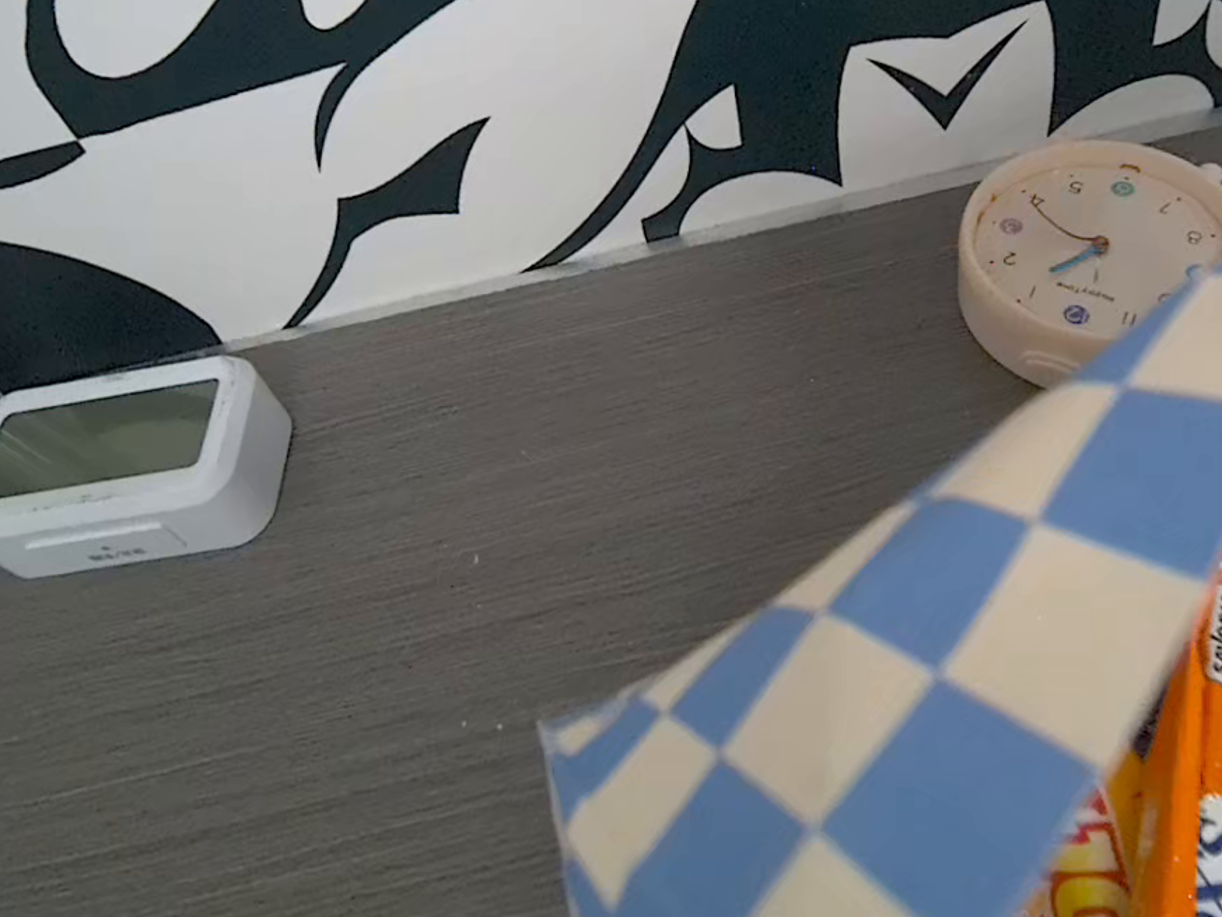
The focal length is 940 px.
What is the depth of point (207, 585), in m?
0.430
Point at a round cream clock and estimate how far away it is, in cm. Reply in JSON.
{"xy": [1098, 223], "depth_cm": 44.3}
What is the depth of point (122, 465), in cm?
42.3
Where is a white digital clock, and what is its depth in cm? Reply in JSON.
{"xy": [118, 468], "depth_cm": 42.4}
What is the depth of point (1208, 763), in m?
0.198
